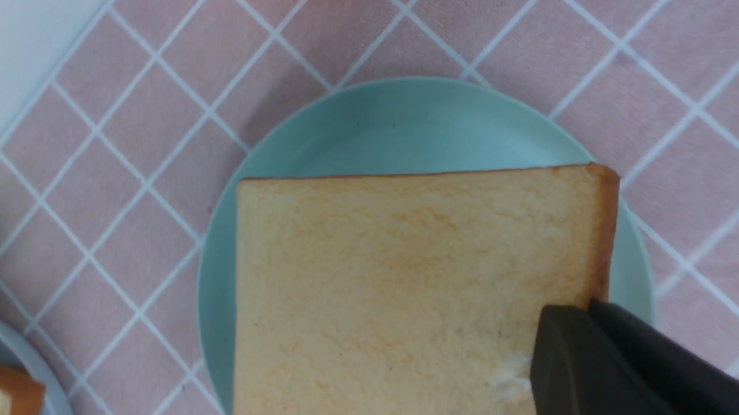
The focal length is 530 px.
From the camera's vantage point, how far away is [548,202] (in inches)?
4.38

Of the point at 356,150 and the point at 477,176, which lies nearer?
the point at 477,176

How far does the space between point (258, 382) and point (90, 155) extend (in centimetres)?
20.7

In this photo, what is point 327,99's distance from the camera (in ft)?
0.773

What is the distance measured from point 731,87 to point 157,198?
268 millimetres

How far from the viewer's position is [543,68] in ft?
0.779

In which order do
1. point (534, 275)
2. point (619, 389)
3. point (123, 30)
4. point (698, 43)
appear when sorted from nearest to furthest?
point (619, 389)
point (534, 275)
point (698, 43)
point (123, 30)

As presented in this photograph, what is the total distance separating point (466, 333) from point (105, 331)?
22.6 cm

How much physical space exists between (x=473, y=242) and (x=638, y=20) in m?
0.172

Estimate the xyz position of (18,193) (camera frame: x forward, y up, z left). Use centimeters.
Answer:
(29.2, 0.7, 19.0)

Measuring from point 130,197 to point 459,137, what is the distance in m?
0.171

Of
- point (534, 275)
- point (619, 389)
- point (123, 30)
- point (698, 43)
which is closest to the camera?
point (619, 389)

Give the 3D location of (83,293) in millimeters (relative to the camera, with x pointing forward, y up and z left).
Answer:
(279, -45, 149)

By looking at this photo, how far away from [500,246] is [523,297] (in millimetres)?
12

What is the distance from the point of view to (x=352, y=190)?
12.4cm

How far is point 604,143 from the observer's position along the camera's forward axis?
0.753ft

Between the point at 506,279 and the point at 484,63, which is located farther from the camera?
the point at 484,63

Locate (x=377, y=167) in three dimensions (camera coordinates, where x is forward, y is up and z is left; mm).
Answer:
(244, 18, -4)

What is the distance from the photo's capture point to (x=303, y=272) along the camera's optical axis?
0.421 ft

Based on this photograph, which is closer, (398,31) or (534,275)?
(534,275)

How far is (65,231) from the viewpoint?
0.933 feet

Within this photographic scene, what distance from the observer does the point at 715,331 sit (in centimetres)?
21.4

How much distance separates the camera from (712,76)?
22.3cm
